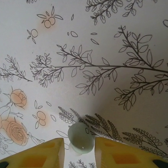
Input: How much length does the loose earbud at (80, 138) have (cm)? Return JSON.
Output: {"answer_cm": 2.2}
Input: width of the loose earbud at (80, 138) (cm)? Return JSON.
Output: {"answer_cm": 1.5}
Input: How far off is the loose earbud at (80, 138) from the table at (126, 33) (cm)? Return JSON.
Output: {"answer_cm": 7.2}
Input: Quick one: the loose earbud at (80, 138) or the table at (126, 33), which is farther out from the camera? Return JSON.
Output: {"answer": "loose earbud"}
